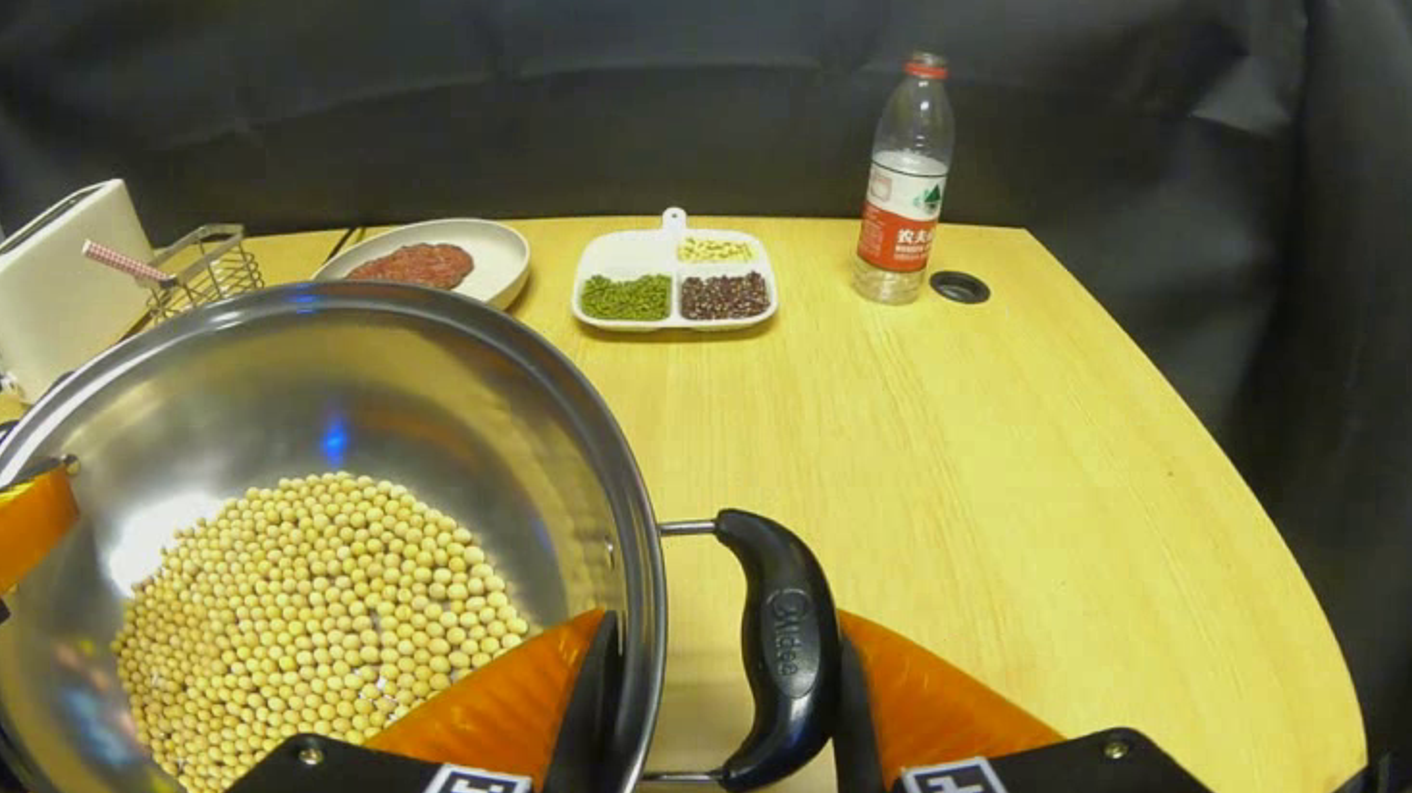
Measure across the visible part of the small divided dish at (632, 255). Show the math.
Actual span ≈ 16.7 cm
Opposite edges: (576, 272), (772, 267)
Apparent span = √((772 − 576)² + (272 − 267)²) = 196 px
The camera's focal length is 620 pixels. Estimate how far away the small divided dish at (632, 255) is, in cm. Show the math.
Depth = focal length × actual span ÷ apparent span = 620 × 16.7 ÷ 196 = 52.8 cm
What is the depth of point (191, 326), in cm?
20.0
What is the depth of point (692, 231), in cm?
56.9
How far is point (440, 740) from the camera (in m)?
0.078
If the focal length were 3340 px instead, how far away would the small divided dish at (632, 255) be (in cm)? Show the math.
Depth = focal length × actual span ÷ apparent span = 3340 × 16.7 ÷ 196 = 284.6 cm
